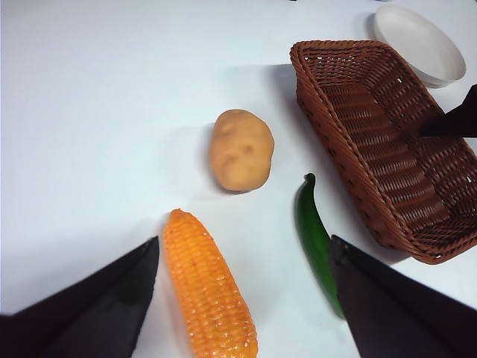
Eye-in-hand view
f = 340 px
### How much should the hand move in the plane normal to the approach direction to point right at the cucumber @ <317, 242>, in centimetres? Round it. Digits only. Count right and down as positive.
[7, 10]

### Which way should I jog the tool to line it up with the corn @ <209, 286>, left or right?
left

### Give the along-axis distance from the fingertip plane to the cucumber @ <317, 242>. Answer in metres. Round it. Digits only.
0.17

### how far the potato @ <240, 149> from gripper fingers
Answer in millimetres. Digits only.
183

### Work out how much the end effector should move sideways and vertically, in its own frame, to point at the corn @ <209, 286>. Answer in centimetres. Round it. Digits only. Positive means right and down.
[-2, 8]

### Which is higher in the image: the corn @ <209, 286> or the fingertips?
the fingertips

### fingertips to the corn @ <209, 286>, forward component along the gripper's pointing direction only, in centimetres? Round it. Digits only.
8

